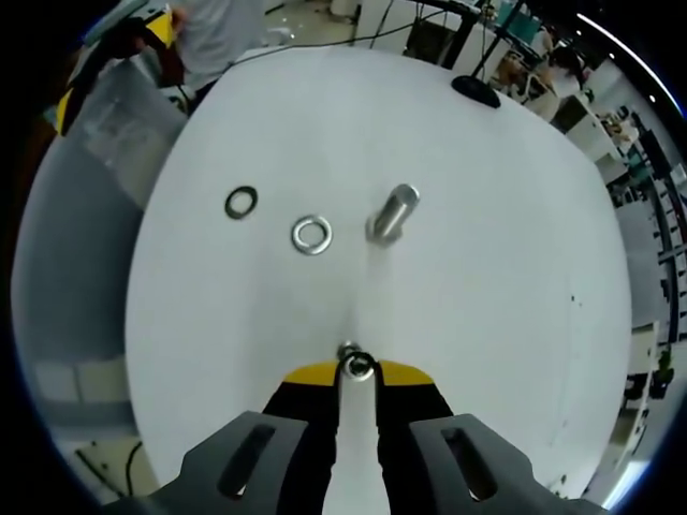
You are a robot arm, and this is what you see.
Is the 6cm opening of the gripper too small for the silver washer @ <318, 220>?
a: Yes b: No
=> b: No
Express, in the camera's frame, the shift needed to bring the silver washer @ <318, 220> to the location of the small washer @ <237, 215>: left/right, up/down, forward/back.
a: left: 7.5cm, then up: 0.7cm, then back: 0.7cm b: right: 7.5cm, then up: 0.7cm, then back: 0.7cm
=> a: left: 7.5cm, then up: 0.7cm, then back: 0.7cm
